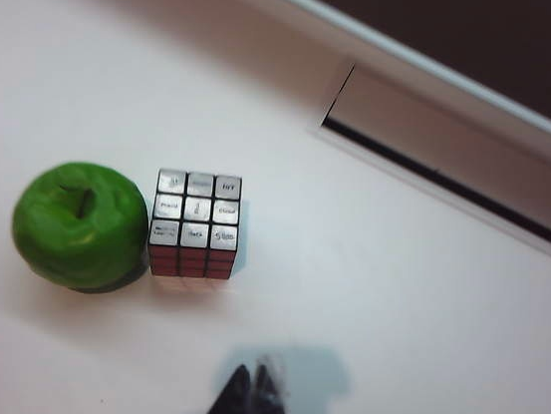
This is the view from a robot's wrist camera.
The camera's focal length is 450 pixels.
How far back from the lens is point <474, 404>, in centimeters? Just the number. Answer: 34.2
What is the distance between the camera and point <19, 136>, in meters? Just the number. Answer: 0.370
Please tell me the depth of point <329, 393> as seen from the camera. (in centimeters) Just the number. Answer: 32.7
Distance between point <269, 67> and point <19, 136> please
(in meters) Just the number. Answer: 0.229
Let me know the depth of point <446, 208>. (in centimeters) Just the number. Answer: 41.7
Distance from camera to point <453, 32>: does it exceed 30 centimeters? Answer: Yes
